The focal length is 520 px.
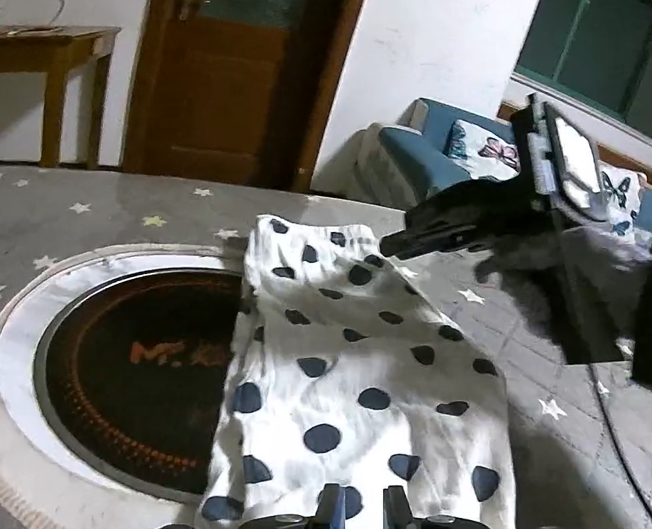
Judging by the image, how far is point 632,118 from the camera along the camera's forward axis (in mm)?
3124

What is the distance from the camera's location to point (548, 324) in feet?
1.05

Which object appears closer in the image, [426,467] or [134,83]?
[426,467]

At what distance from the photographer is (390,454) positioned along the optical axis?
0.27m

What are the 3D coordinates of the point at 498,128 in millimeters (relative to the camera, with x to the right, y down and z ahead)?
(785, -667, 2262)

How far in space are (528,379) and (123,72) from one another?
2.13 m

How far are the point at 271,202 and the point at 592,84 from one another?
127.80 inches

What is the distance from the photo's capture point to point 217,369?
0.32 metres

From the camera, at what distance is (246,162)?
2.51 m

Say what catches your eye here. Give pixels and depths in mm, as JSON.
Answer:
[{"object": "polka-dot cloth", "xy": [360, 385], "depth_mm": 315}, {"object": "round burner", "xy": [118, 385], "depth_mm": 282}]

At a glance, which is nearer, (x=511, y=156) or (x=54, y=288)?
(x=54, y=288)

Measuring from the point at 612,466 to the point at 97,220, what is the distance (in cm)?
49.5

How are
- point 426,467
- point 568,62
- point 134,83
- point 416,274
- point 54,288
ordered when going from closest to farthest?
point 426,467 → point 54,288 → point 416,274 → point 134,83 → point 568,62

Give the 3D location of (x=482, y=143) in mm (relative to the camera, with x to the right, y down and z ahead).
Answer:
(676, -559, 2166)

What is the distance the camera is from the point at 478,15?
2099 mm

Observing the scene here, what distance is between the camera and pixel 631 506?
0.907 ft

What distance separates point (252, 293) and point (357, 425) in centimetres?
15.4

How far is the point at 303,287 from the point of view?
413 millimetres
